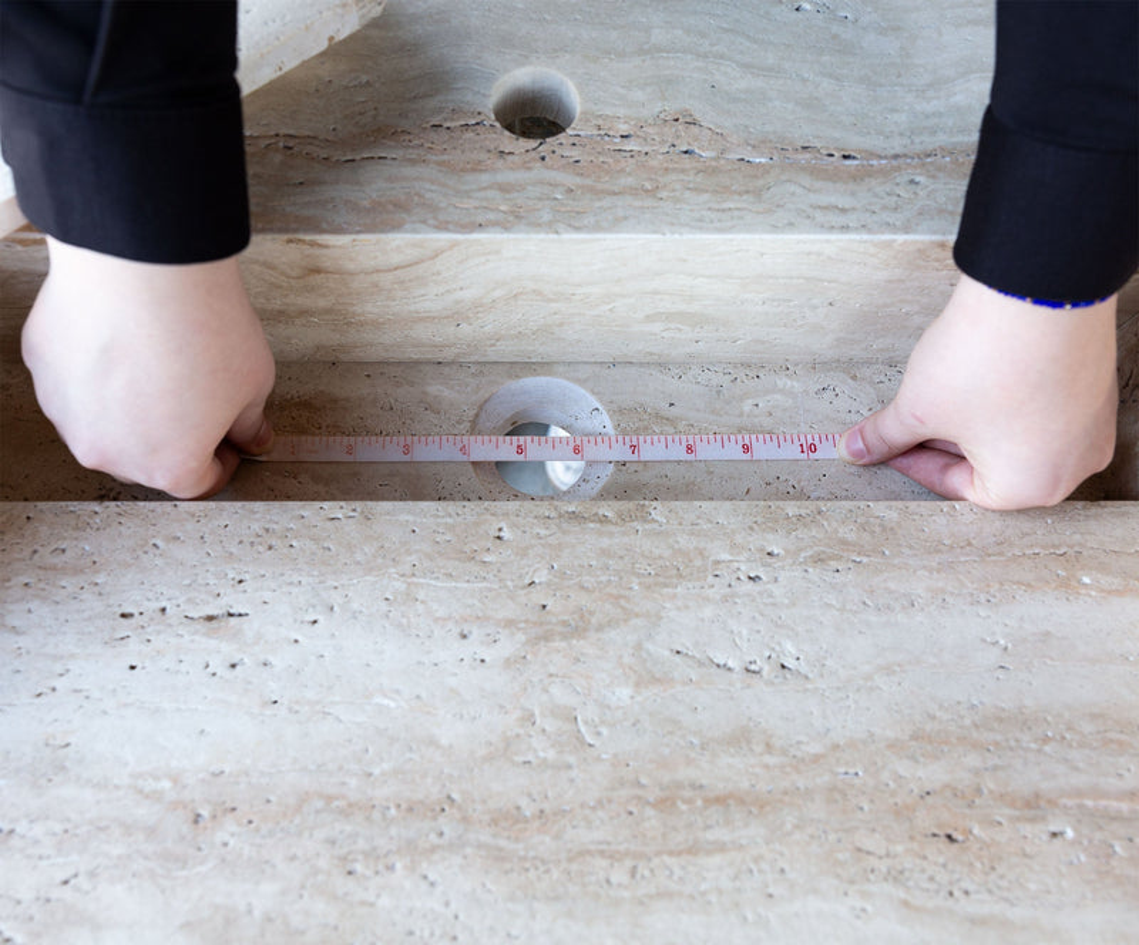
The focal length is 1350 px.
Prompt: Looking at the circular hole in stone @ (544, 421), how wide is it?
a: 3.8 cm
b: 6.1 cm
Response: b

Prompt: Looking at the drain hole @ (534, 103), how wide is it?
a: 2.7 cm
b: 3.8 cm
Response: b

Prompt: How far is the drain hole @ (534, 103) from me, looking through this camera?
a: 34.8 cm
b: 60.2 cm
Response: b

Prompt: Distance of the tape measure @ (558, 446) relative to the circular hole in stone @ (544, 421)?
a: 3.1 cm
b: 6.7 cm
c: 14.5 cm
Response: b

